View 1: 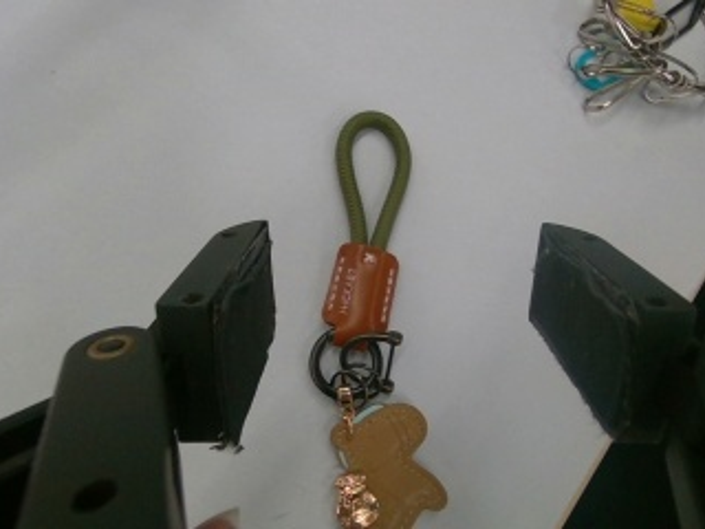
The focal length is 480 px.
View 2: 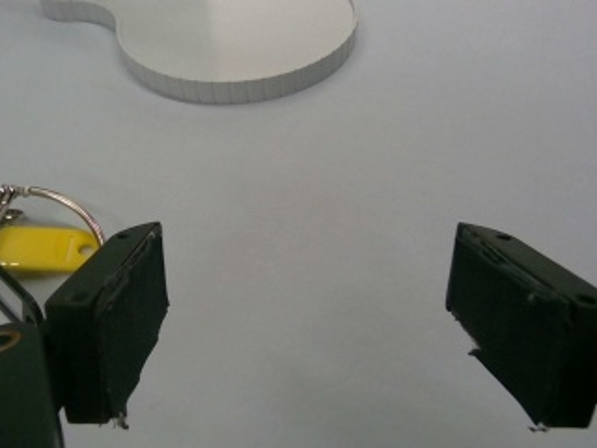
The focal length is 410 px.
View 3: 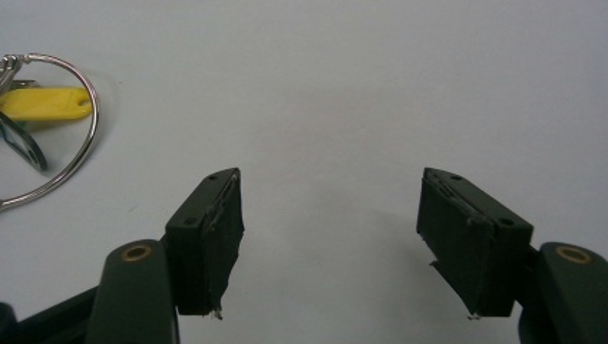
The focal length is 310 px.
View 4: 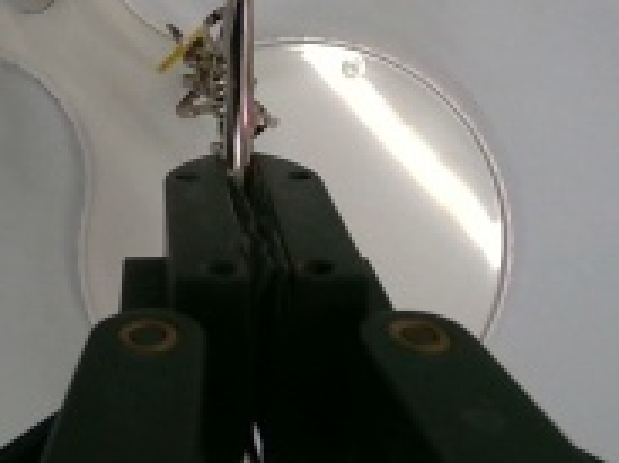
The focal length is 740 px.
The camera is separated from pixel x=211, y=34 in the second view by 27.3 centimeters.
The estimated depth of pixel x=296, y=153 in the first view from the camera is 20.9 centimeters.
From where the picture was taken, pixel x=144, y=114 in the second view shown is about 23.9 centimeters away.
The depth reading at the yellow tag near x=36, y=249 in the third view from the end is 17.1 centimeters.
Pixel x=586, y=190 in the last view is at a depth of 31.9 centimeters.
